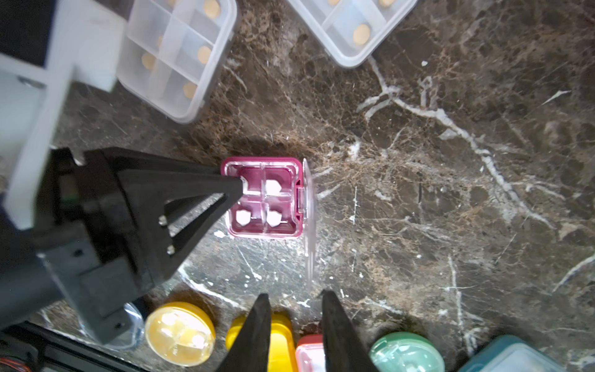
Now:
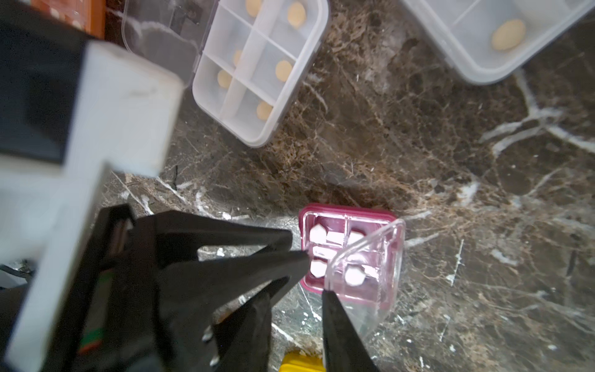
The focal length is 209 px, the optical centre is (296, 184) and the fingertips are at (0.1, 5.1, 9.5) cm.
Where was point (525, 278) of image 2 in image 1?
[397, 208]
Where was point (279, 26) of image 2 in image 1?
[197, 17]
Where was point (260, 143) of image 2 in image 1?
[189, 120]
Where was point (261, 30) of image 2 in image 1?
[181, 18]
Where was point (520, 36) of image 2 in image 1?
[368, 36]
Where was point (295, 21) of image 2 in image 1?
[211, 13]
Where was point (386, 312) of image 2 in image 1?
[312, 258]
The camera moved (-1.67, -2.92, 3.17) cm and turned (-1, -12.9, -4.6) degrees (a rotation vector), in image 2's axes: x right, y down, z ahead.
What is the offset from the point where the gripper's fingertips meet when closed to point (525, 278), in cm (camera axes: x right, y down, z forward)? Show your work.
Match in image 1: (397, 208)
Lens distortion: small
With the camera's turn undone = (397, 208) rotated by (1, 12.9, 4.6) degrees = (460, 219)
Parallax in x = 460 − 525 = -65 px
Pixels from centre = 460 − 296 = 164 px
Depth = (focal length × move right − pixels from centre × move ahead) / parallax = (209 × (-1.67) − 164 × 3.17) / (-65) = (-349.03 − 519.88) / (-65) = -868.91 / (-65) = 13.4 cm
Right of the camera ≈ 14.8 cm
Down from the camera ≈ 5.6 cm
From the fingertips = (right, down, depth) − fingertips = (14.8, 5.6, 13.4) − (0.1, 5.1, 9.5) = (14.7, 0.5, 3.9) cm
Would the fingertips close on that exact spot? no
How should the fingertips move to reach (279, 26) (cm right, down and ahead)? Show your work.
Match in image 1: (197, 17)
Lens distortion: small, but non-square pixels can throw off triangulation
Depth by eye ≈ 12.9 cm
Right of the camera ≈ -1.1 cm
Down from the camera ≈ -9.1 cm
From the fingertips = (right, down, depth) − fingertips = (-1.1, -9.1, 12.9) − (0.1, 5.1, 9.5) = (-1.2, -14.2, 3.4) cm
Would the fingertips close on that exact spot? no
